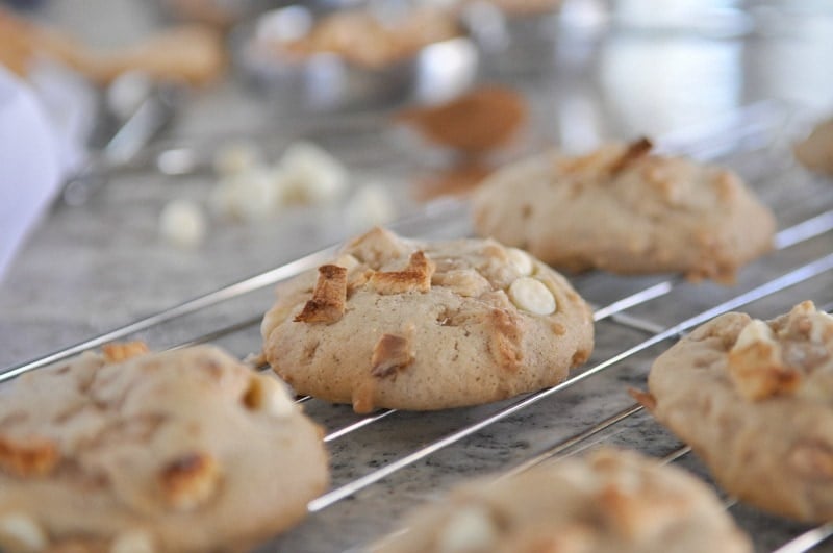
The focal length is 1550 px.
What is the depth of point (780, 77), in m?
0.504
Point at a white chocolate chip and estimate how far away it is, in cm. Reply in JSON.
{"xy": [370, 207], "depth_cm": 39.2}
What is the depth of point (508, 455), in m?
0.273
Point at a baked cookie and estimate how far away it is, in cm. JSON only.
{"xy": [427, 325], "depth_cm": 27.7}
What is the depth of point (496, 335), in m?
0.276
